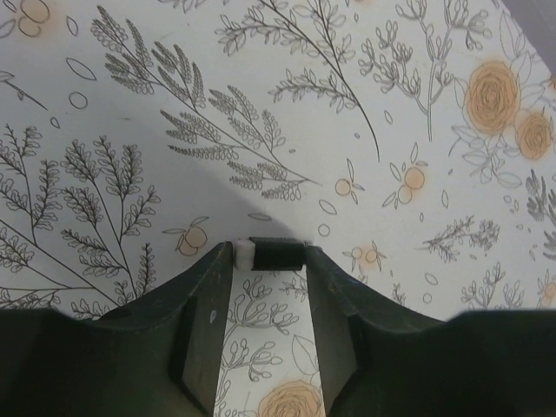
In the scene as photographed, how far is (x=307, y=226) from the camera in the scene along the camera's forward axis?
0.534 ft

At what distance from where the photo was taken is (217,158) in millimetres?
145

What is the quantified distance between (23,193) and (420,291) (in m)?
0.195

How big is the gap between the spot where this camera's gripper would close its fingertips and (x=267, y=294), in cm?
2.5

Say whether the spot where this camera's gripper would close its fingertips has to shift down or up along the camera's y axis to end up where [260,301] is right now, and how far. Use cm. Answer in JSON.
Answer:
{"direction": "down", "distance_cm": 2.4}

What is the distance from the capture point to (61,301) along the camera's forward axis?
135mm

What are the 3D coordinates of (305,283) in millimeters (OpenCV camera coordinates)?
(17, 35, 167)

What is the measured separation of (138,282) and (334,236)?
92 mm

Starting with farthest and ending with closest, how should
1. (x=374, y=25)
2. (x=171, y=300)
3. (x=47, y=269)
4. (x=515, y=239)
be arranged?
1. (x=515, y=239)
2. (x=374, y=25)
3. (x=47, y=269)
4. (x=171, y=300)

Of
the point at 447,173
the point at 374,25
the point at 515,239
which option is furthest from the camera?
the point at 515,239

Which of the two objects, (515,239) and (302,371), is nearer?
(302,371)

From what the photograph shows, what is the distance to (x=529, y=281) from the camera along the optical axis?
0.709 ft

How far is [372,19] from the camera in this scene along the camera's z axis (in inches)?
6.18

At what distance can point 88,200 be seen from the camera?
0.435 feet

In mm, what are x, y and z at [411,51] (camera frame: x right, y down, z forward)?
(69, -78, 166)

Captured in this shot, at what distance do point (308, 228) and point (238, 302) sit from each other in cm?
4.8

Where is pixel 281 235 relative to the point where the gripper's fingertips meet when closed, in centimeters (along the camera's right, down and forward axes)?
(0.6, -0.7, 1.0)

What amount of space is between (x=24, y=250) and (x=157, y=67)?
0.286 ft

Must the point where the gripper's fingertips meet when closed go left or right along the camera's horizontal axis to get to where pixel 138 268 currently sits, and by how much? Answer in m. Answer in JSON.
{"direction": "left", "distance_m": 0.054}

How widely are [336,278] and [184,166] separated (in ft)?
0.257

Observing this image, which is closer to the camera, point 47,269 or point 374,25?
point 47,269

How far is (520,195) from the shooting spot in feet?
0.664

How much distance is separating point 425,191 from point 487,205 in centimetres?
4.7

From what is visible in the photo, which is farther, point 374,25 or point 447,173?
point 447,173

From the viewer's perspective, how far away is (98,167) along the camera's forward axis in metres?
0.132

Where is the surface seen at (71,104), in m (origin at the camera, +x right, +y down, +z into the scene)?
(-0.075, -0.040, 0.126)

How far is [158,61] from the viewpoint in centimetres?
13.3
